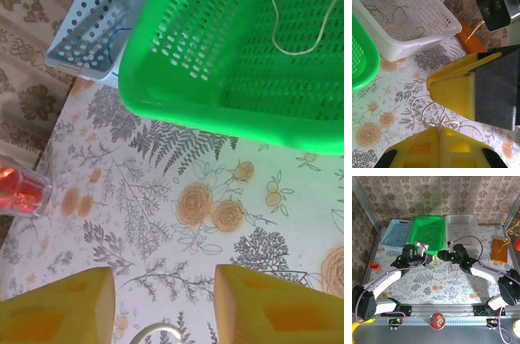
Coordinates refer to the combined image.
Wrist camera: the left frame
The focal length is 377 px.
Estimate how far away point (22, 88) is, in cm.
65.9
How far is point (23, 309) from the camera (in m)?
0.071
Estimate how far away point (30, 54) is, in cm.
66.1
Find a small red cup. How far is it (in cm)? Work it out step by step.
Location: (9, 185)
Endpoints: (3, 214), (17, 162)
Size in the image = √((17 − 3)² + (214 − 162)²) = 54 px
True size ≈ 7.3 cm
Depth = focal length × true size ÷ size in the image = 377 × 7.3 ÷ 54 = 51.0 cm
